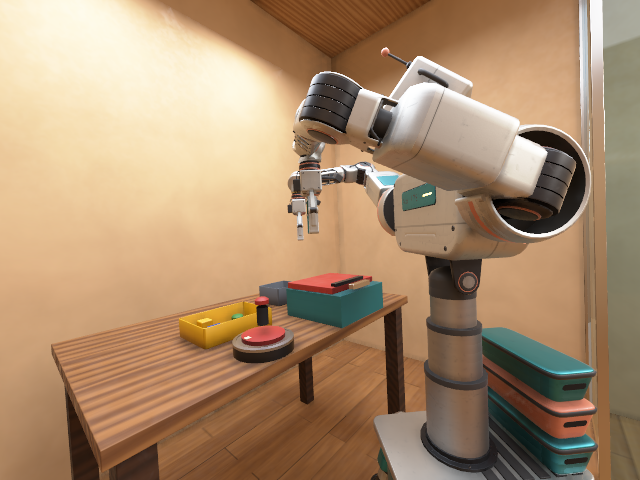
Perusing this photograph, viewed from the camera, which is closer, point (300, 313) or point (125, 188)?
point (300, 313)

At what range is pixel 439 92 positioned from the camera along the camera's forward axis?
36.7 centimetres

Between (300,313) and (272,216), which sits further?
(272,216)

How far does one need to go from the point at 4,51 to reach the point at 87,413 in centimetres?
155.3

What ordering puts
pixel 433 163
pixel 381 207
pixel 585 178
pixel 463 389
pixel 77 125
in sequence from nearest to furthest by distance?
pixel 433 163 < pixel 585 178 < pixel 463 389 < pixel 381 207 < pixel 77 125

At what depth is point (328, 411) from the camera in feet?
5.87

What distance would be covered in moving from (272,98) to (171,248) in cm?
145.9

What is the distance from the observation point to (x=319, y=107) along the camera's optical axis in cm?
43.1

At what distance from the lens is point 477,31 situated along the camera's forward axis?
1989mm

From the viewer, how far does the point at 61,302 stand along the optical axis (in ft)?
4.18

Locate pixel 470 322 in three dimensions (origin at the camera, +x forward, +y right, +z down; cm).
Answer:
(71.5, 39.6, 21.7)

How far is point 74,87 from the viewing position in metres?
1.32

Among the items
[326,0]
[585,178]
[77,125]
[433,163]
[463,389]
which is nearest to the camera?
[433,163]

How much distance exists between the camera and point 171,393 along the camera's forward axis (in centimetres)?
63.8

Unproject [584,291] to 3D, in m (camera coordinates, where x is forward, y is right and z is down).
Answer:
(1.680, 1.635, 0.318)

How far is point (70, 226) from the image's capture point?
51.23 inches

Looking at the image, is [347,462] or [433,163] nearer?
[433,163]

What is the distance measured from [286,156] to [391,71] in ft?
4.00

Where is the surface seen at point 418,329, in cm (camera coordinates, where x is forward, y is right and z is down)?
(239.9, 86.9, 79.0)

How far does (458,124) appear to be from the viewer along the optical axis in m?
0.37

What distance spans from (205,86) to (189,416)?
193.5cm

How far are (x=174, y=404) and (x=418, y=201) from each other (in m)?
0.76

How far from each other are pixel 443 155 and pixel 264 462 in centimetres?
170.4
